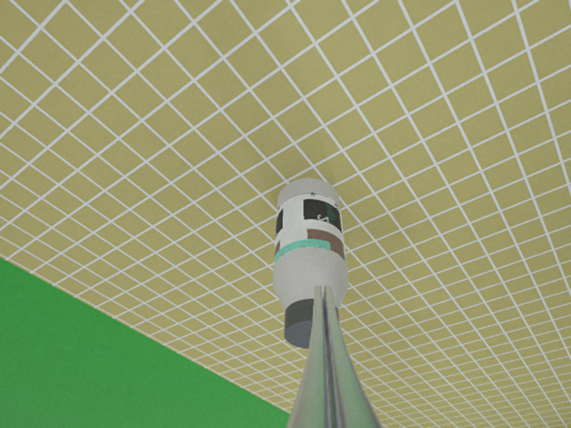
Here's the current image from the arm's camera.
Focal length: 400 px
how far between the bottle seen at <308, 253> and the spot at pixel <449, 333>
Report lengths in centimetres.
Answer: 26.3 cm
Check whether the spot at pixel <173, 264> lies at a greater depth than the spot at pixel <379, 102>.
Answer: yes
Can you see whether the bottle seen at <308, 253> or the spot at pixel <449, 333> is farther from the camera?
Answer: the spot at pixel <449, 333>
How far into the scene is the spot at pixel <335, 43>, counting from the camera in centimetres?
Answer: 20.8 cm
